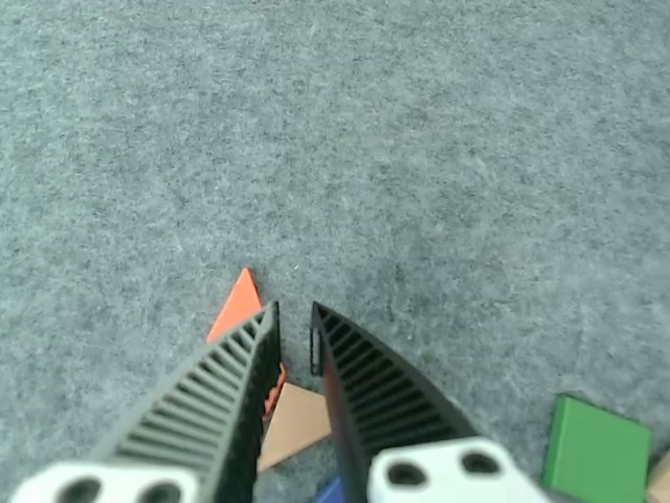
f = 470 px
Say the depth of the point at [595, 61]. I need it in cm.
The depth of the point at [595, 61] is 27.8 centimeters.

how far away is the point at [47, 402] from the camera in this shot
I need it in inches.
The point at [47, 402] is at a depth of 7.1 inches.

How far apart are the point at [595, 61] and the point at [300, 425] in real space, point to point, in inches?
The distance separating the point at [595, 61] and the point at [300, 425] is roughly 10.3 inches.

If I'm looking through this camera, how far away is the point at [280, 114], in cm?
The depth of the point at [280, 114] is 24.2 centimeters.

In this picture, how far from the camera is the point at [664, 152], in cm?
The point at [664, 152] appears at a camera distance of 25.6 centimeters.

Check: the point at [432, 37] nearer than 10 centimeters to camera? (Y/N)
N

